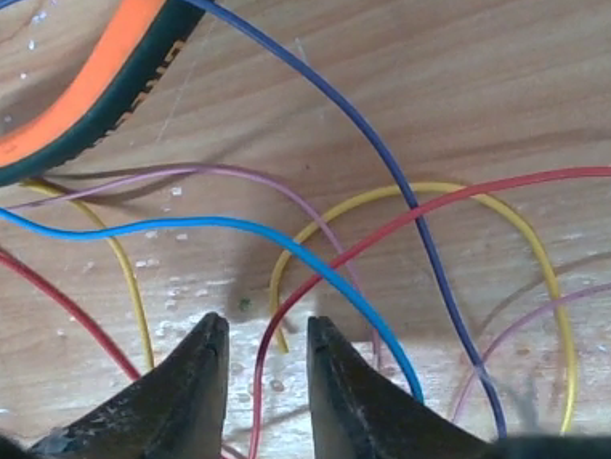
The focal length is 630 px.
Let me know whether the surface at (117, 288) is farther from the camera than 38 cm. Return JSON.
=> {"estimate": false}
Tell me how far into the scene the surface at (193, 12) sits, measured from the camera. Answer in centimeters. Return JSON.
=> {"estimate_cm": 11.7}
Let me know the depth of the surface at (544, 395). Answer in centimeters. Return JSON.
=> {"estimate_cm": 14.5}
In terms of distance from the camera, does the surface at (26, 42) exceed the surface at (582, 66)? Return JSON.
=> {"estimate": true}
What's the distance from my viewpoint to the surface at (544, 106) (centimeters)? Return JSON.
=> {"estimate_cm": 12.4}
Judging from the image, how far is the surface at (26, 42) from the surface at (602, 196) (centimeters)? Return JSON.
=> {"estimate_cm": 13.0}
